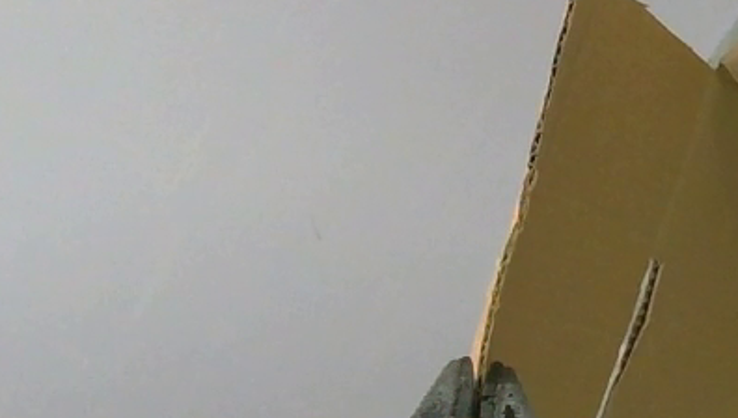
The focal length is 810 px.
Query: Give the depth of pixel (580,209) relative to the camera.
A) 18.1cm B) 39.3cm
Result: A)
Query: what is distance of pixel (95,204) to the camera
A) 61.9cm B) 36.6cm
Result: A)
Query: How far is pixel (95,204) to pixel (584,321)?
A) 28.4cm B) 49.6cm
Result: B)
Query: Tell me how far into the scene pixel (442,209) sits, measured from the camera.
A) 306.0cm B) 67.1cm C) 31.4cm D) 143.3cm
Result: B)
